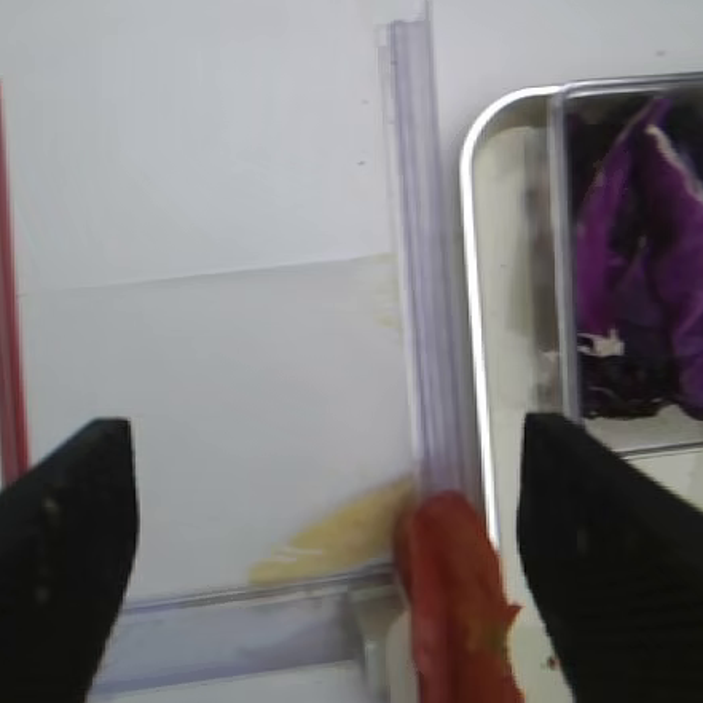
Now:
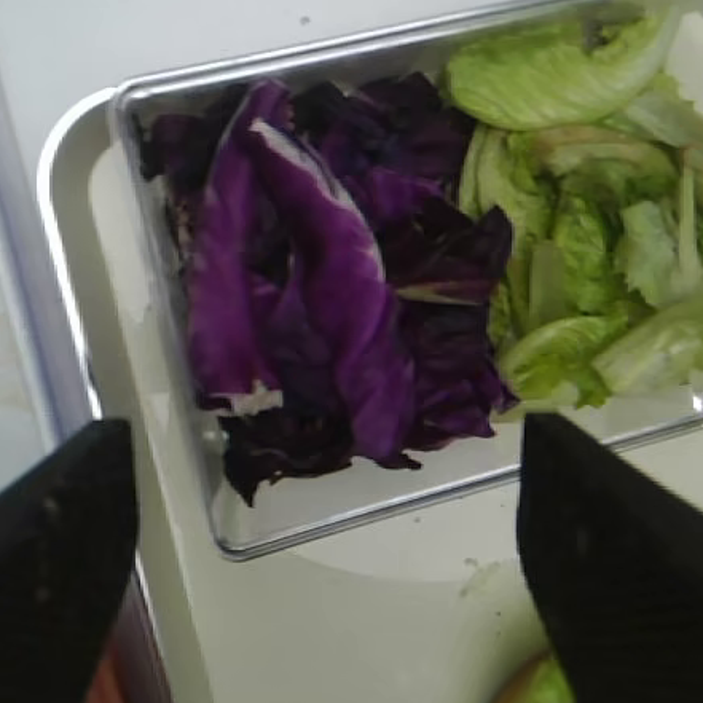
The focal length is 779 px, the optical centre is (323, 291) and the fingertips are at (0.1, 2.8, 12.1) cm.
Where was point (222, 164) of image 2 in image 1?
[614, 157]
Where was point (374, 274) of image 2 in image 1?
out of view
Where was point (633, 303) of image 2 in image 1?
out of view
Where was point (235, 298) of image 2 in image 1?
[599, 263]
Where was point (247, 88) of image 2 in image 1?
[648, 100]
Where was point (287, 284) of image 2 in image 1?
[634, 260]
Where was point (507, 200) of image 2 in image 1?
out of view
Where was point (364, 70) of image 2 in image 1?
out of view
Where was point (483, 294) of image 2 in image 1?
out of view
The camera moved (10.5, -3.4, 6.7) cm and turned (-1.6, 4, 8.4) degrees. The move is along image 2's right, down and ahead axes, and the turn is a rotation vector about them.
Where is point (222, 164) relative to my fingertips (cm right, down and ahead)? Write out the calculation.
In image 1: (614, 157)
Lens distortion: small
Without the rotation = (614, 157) rotated by (1.6, -4, -8.4) degrees = (532, 101)
Shift in x = 532 - 222 = 310 px
Pixels from centre = 532 - 323 = 209 px
Depth = (focal length * move right - pixels from centre * move ahead) / shift = (779 * 10.5 - 209 * 6.7) / 310 = (8179.5 - 1400.3) / 310 = 6779.2 / 310 = 21.9 cm
Right of the camera = (x - centre x) * depth / focal length = (222 - 323) * 21.9 / 779 = -2.8 cm
Down from the camera = (y - centre y) * depth / focal length = (164 - 291) * 21.9 / 779 = -3.6 cm
From the fingertips = (right, down, depth) - fingertips = (-2.8, -3.6, 21.9) - (0.1, 2.8, 12.1) = (-2.9, -6.4, 9.8) cm
Between the fingers? no
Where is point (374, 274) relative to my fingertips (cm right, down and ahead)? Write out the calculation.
In image 1: out of view, so can't triangulate
Depth: about 23.0 cm
Right of the camera = (x - centre x) * depth / focal length = (374 - 323) * 23.0 / 779 = 1.5 cm
Down from the camera = (y - centre y) * depth / focal length = (274 - 291) * 23.0 / 779 = -0.5 cm
From the fingertips = (right, down, depth) - fingertips = (1.5, -0.5, 23.0) - (0.1, 2.8, 12.1) = (1.4, -3.3, 10.9) cm
Between the fingers? no
